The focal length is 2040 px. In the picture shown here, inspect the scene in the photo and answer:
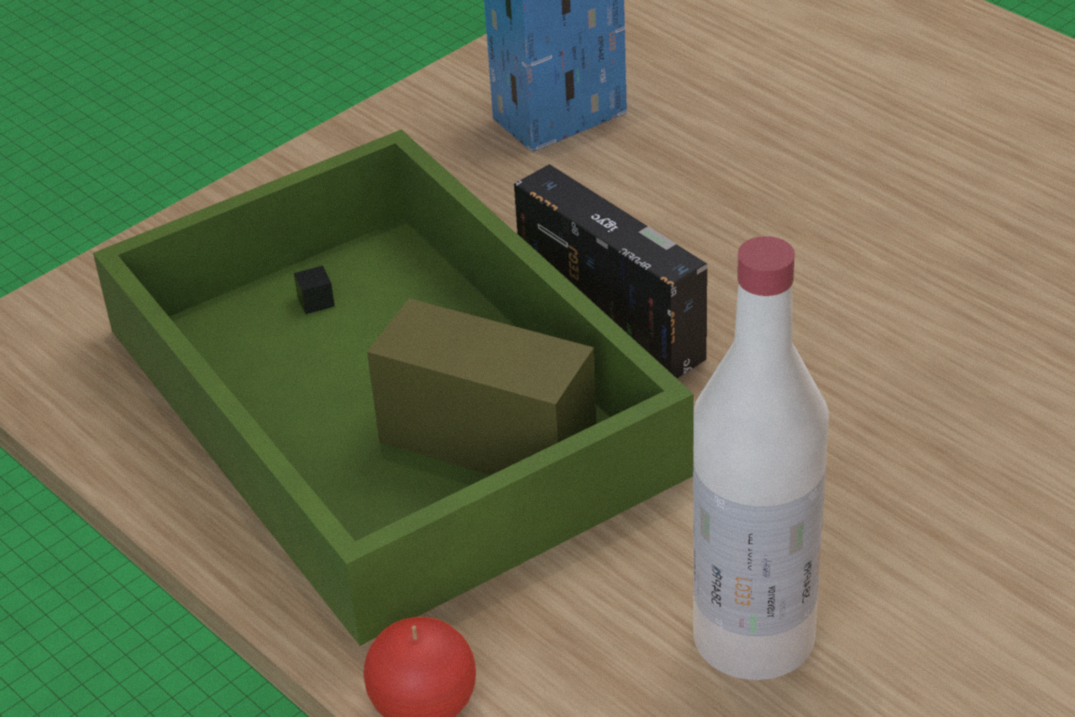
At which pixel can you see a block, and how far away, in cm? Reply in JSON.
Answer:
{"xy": [477, 388], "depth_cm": 133.7}

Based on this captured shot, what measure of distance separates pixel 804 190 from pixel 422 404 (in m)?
0.41

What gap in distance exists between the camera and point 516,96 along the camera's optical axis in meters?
1.66

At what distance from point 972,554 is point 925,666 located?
10.2cm

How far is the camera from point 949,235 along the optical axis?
61.68 inches

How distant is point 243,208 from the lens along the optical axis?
1517 millimetres

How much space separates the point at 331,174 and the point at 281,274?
88 millimetres

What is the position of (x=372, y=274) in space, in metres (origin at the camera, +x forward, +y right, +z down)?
(1.560, -0.126, -0.065)

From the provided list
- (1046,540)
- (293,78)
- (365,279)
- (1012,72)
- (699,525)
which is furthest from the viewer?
(293,78)

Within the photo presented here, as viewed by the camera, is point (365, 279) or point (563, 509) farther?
point (365, 279)

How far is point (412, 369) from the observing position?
135.4 cm

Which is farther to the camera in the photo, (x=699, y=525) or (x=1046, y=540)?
(x=1046, y=540)

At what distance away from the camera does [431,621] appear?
3.991 feet

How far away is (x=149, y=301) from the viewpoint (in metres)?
1.43

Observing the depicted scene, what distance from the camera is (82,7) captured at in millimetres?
3550

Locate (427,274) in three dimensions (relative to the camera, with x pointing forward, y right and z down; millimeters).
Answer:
(1556, -84, -64)

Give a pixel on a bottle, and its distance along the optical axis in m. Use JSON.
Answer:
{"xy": [758, 484], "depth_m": 1.135}

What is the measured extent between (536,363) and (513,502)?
0.10 metres

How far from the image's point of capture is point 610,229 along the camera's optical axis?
1445mm
